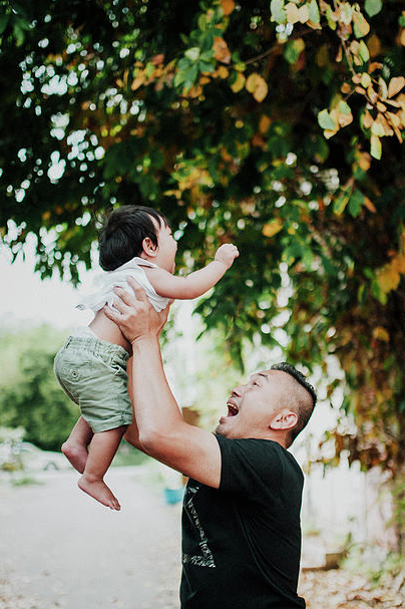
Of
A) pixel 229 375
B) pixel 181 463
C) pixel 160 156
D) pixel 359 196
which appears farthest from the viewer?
pixel 229 375

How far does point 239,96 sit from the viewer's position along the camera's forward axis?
17.2 feet

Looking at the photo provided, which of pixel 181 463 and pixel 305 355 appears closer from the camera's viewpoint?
pixel 181 463

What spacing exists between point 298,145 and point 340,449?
3281 millimetres

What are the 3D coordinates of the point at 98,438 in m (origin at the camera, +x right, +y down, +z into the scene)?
(-0.28, 0.37, 2.03)

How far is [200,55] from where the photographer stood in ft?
11.5

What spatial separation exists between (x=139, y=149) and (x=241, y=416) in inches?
127

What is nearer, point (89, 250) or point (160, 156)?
point (160, 156)

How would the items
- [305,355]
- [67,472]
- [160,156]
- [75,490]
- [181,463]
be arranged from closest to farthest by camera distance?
1. [181,463]
2. [160,156]
3. [305,355]
4. [75,490]
5. [67,472]

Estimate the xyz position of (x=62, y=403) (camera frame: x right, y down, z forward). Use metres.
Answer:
(-7.27, 5.17, 38.59)

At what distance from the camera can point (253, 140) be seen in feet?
17.4

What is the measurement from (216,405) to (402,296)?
8.31 metres

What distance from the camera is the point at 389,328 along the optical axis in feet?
22.3

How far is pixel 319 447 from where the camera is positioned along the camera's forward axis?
25.0 feet

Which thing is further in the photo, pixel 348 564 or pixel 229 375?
pixel 229 375

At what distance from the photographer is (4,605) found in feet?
27.7

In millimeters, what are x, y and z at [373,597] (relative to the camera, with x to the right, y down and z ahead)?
(1875, 3211, 8029)

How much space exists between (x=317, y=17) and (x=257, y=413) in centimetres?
164

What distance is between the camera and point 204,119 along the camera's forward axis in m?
5.27

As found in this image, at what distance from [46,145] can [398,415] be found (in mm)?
4031

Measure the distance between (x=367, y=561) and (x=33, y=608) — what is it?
421 cm

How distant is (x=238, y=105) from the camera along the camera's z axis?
516 centimetres

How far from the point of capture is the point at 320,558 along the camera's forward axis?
9.89 metres
